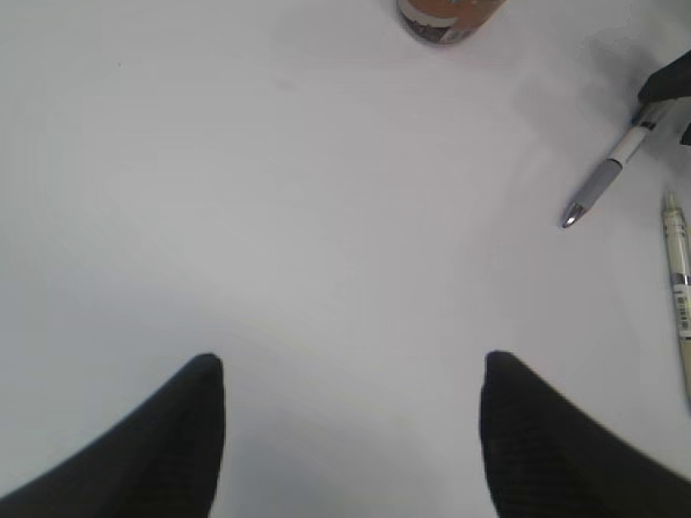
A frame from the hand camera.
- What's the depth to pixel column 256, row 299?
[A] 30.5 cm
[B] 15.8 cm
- [A]
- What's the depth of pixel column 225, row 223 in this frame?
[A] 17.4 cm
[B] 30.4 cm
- [B]
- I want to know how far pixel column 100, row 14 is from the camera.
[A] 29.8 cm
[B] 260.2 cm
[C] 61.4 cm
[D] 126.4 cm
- [A]
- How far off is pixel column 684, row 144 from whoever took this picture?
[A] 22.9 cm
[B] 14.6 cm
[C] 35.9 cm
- [C]
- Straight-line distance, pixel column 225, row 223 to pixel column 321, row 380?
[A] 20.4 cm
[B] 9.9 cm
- [B]
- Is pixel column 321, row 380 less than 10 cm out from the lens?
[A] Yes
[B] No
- [B]
